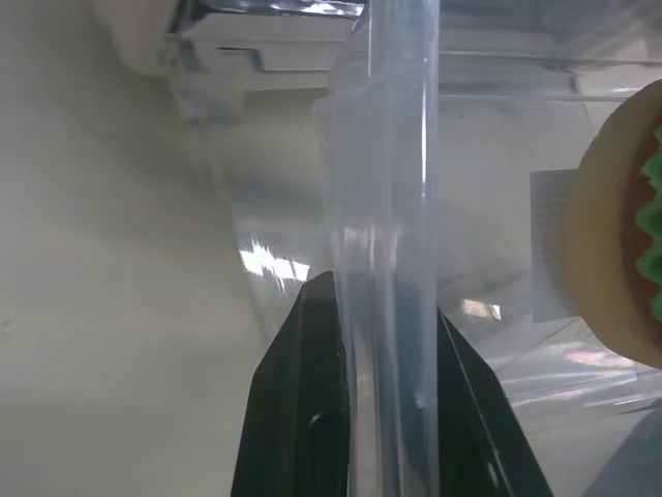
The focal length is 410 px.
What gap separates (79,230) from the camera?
0.433 feet

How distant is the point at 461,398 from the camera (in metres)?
0.065

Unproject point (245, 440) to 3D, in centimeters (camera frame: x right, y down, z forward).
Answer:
(-1.2, 2.8, 5.9)

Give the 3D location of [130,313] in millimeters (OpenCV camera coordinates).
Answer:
(-66, 21, 135)

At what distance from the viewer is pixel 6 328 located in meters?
0.121

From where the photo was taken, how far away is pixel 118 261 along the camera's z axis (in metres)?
0.135

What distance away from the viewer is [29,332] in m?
0.123

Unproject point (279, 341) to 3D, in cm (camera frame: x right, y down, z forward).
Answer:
(-0.9, 1.6, 7.0)

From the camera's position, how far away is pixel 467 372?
0.068 m

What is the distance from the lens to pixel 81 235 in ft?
0.433

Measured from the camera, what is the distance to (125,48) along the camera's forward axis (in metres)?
0.138

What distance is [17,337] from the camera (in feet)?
0.400
